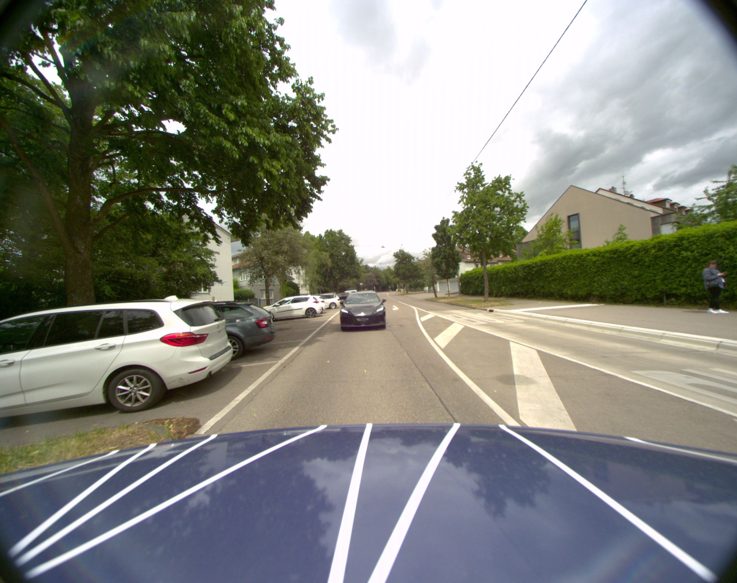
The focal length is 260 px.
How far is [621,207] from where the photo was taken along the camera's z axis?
1044 inches

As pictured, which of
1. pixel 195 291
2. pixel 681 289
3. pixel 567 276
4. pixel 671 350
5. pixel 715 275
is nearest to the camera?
pixel 671 350

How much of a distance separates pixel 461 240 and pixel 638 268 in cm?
956

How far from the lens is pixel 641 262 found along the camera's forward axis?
11.2 meters

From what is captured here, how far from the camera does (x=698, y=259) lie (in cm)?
928

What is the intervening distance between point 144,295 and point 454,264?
966 inches

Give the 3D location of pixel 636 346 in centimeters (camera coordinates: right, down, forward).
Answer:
(659, 129, 639)

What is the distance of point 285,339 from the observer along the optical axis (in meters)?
9.87

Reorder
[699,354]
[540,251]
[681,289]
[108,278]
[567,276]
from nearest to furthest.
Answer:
[699,354]
[681,289]
[108,278]
[567,276]
[540,251]

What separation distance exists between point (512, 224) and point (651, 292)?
756 cm

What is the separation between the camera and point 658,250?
34.6 ft

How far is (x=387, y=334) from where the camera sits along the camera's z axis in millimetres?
9461

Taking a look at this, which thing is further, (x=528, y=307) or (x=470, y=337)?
(x=528, y=307)

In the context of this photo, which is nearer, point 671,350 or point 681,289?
point 671,350

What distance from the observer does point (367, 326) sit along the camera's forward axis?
37.6 feet

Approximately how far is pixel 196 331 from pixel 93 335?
1227mm

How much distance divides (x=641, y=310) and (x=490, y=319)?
5702mm

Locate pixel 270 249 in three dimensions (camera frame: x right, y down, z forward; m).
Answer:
(-7.92, -3.54, 20.58)

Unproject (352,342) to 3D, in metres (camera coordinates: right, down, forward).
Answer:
(-0.57, 1.57, 8.53)

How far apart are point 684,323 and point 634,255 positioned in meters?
4.99

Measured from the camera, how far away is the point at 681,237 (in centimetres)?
976

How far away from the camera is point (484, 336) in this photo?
8343mm

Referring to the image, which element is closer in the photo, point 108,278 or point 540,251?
point 108,278
